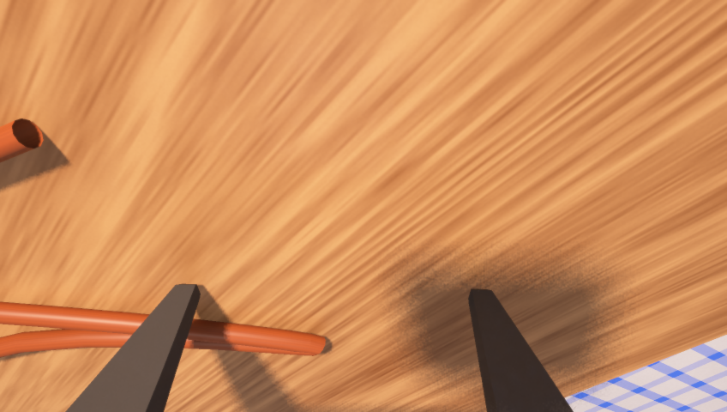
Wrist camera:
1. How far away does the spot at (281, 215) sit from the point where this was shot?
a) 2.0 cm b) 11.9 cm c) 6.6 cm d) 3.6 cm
b
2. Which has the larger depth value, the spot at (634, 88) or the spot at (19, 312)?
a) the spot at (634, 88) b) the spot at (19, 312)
b
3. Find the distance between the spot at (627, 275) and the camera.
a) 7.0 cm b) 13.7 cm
b
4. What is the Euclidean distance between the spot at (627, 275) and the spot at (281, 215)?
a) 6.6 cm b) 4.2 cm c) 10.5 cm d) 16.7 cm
c
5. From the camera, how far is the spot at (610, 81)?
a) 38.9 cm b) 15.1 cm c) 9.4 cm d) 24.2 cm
c
